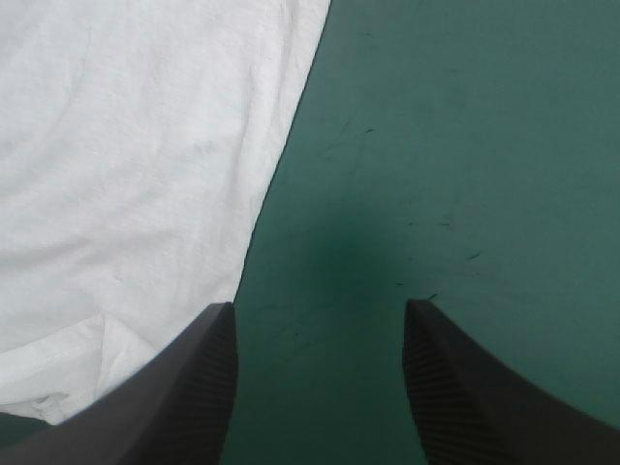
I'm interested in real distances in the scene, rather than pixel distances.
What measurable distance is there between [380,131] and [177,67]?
12.3 cm

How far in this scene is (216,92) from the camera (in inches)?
10.89

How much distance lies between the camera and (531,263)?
26.7 cm

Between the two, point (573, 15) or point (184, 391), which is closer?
point (184, 391)

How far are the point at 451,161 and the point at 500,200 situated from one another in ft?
0.112

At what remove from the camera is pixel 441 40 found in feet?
0.895

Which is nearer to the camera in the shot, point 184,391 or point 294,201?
point 184,391

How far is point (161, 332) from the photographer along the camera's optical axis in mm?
275

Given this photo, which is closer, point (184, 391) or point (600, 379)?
point (184, 391)

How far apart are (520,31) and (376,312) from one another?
0.177 metres

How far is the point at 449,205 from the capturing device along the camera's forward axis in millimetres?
271

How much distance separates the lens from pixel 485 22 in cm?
27.1

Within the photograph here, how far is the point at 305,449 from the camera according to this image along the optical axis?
27.3 centimetres

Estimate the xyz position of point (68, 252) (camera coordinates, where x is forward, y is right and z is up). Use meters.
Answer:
(0.280, -0.140, -0.025)

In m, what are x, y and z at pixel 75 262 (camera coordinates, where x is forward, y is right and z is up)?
(0.280, -0.136, -0.030)

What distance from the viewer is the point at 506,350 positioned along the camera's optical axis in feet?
0.874

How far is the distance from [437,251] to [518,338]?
0.211ft

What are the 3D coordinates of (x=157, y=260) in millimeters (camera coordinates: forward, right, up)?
(278, -88, -29)

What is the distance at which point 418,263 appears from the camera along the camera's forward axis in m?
0.271

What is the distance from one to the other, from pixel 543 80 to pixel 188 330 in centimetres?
24.8

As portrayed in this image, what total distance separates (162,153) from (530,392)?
23.7 centimetres
